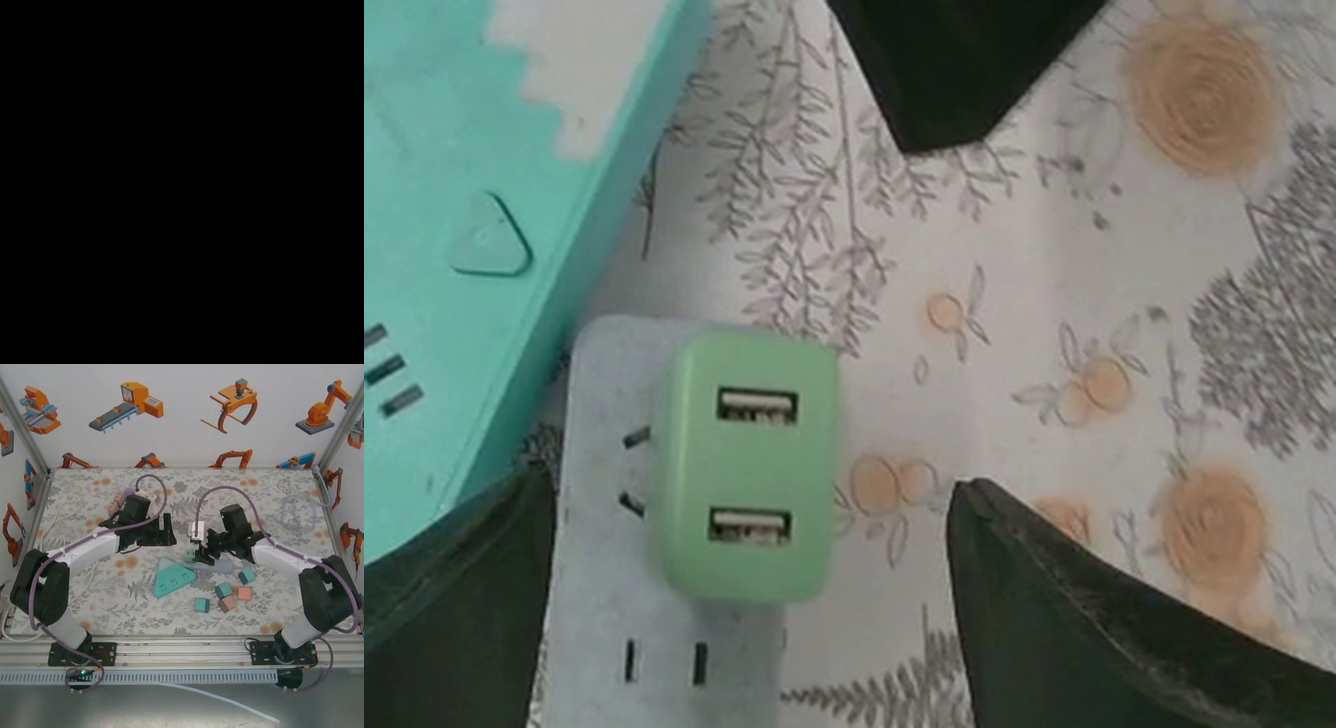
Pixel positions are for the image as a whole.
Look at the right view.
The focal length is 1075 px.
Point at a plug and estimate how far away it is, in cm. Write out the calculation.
Location: (748, 469)
Opposite edges: (731, 598), (754, 332)
Apparent size = √((754 − 731)² + (598 − 332)²) = 267 px
Real size ≈ 4.0 cm
Depth = focal length × real size / apparent size = 1075 × 4.0 / 267 = 16.1 cm
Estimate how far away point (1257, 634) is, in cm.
25.0
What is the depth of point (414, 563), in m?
0.106
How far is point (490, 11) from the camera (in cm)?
19.0
